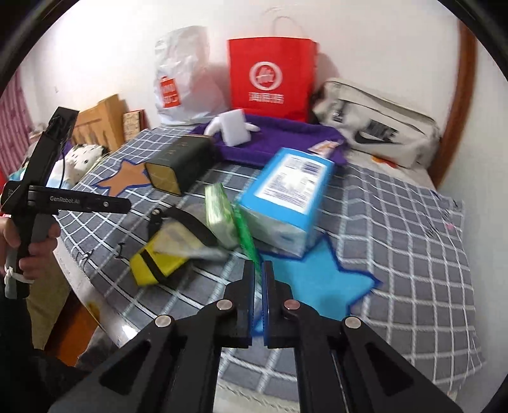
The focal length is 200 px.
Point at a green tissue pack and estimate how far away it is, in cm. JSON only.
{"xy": [222, 213], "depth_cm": 21.5}
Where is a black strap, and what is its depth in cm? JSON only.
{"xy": [151, 265], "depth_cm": 19.6}
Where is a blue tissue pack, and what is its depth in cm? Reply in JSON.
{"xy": [286, 194], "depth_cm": 23.7}
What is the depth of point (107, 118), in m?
0.691
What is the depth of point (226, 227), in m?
0.218
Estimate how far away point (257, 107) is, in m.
0.502
